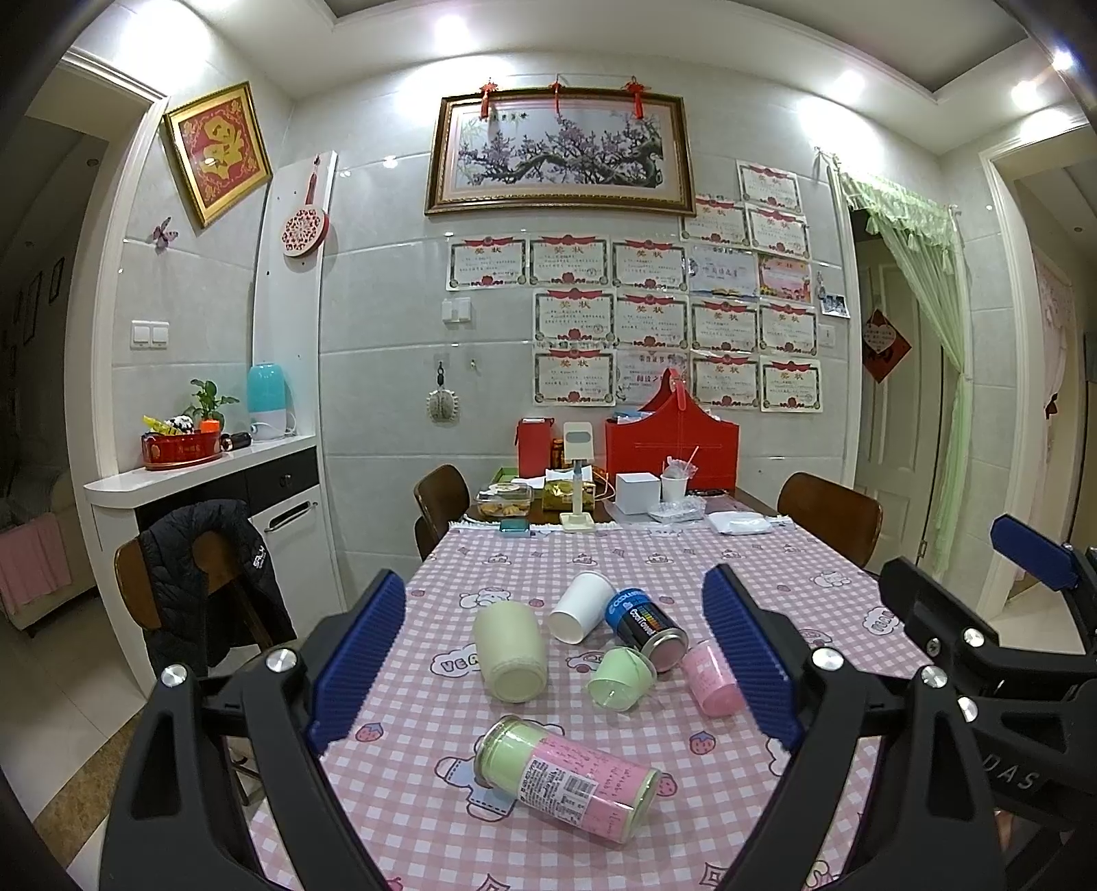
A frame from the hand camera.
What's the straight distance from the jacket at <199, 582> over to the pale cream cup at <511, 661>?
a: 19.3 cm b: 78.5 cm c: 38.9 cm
b: 78.5 cm
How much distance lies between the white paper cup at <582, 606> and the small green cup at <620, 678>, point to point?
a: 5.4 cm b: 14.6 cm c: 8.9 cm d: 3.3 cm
b: 14.6 cm
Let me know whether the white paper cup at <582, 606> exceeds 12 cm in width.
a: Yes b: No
b: No
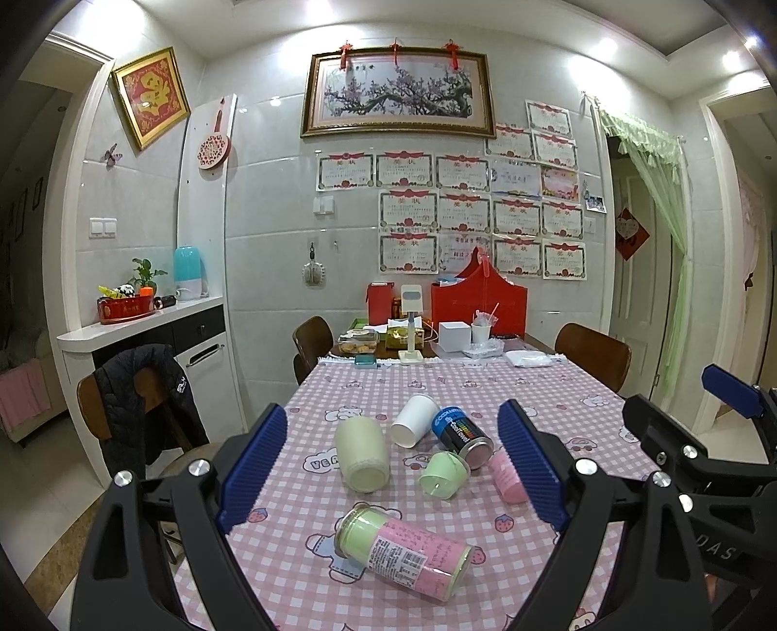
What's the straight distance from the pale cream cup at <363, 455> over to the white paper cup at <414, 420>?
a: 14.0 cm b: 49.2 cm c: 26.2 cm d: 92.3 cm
a: 14.0 cm
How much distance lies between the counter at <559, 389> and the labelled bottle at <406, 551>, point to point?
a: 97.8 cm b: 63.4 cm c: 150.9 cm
b: 63.4 cm
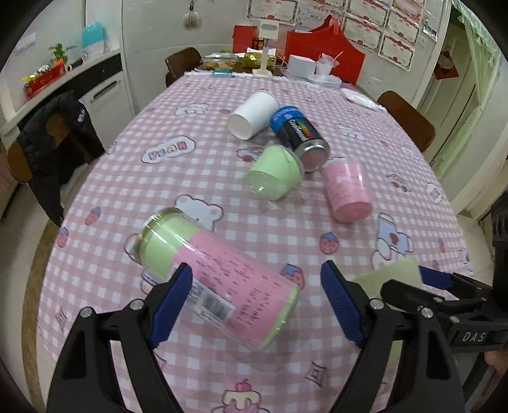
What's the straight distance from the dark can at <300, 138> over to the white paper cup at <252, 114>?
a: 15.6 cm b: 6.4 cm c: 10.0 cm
c: 10.0 cm
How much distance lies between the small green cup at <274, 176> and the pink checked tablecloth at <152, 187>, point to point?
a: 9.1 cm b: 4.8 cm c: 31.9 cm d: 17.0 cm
d: 17.0 cm
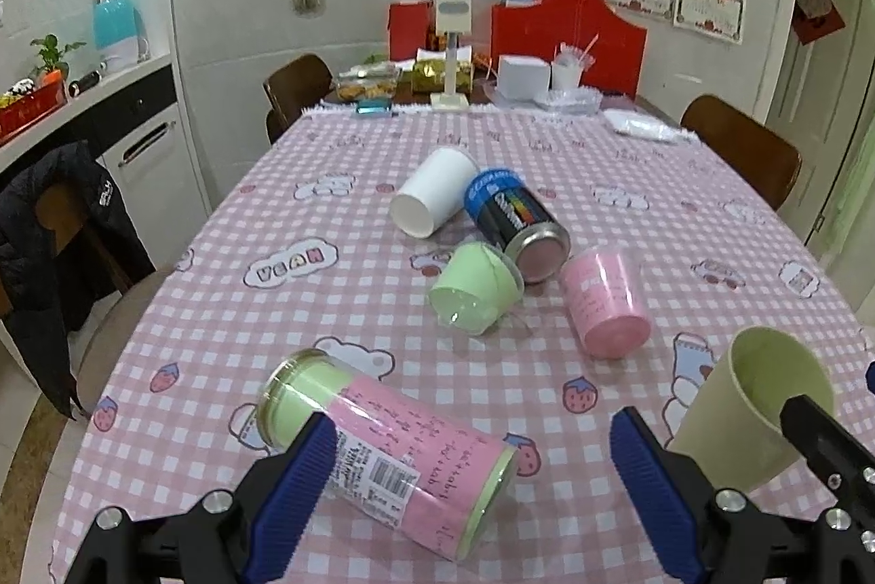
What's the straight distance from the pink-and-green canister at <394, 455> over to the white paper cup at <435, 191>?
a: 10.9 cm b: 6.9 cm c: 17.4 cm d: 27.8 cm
d: 27.8 cm
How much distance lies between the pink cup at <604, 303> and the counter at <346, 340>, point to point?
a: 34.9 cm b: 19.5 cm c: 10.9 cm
b: 19.5 cm
